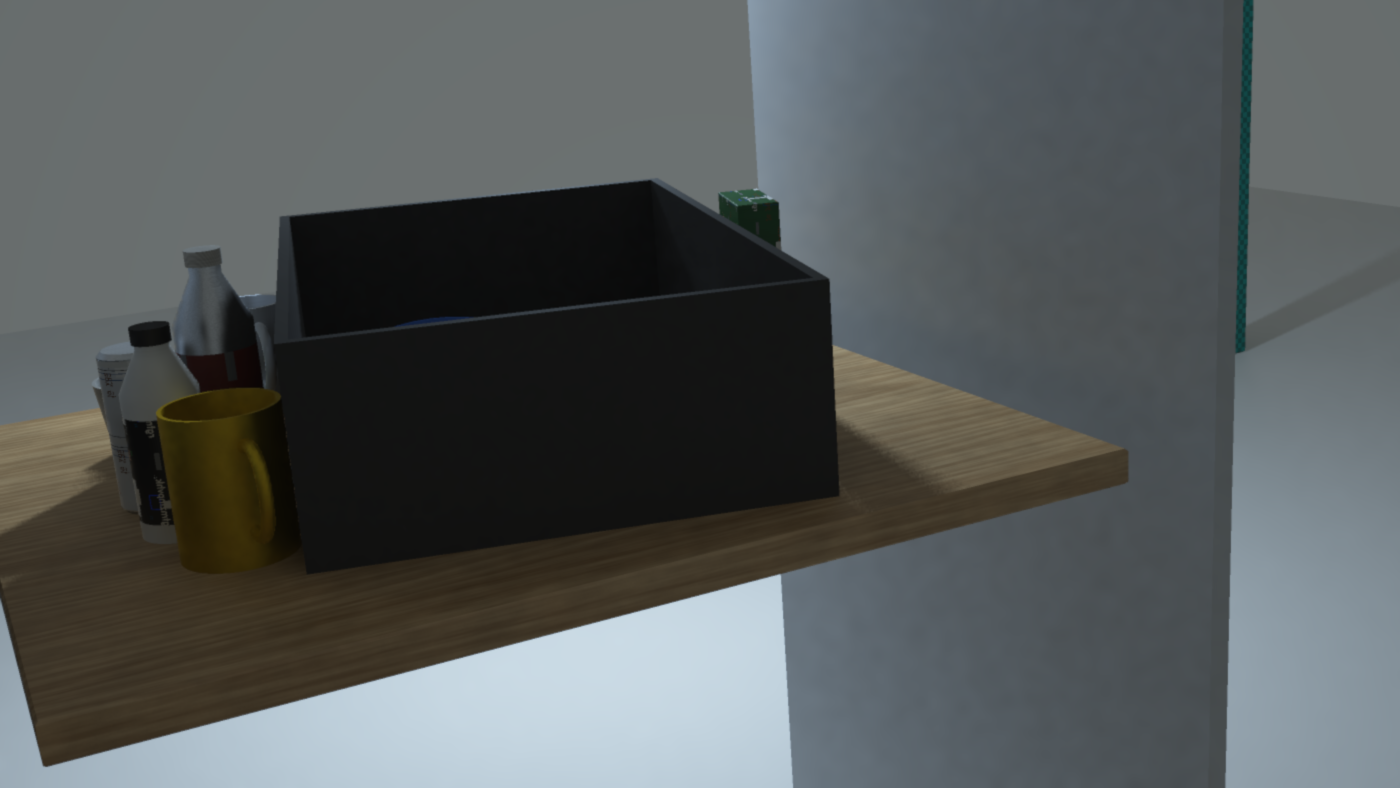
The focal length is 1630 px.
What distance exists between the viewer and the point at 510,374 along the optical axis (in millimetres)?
1160

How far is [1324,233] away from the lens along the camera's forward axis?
5.60m

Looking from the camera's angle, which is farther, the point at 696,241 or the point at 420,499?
the point at 696,241

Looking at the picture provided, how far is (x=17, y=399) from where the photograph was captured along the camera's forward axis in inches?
180.98

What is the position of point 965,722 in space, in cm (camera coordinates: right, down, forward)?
(28.7, 35.5, 175.9)

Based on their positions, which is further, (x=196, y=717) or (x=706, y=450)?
(x=706, y=450)

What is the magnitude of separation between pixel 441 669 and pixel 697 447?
1581 millimetres

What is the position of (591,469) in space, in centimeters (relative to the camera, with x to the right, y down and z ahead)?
(-8.0, 5.5, 119.2)

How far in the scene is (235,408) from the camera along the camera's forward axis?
122.9 cm

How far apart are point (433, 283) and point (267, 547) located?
0.59m

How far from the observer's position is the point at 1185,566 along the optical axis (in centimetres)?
139.6

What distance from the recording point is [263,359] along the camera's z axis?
159.0 cm

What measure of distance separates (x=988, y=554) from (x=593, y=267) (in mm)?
518

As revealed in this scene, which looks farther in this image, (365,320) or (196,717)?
(365,320)

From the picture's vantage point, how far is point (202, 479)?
1155 millimetres

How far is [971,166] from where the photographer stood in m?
1.57

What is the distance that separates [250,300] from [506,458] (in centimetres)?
57.9
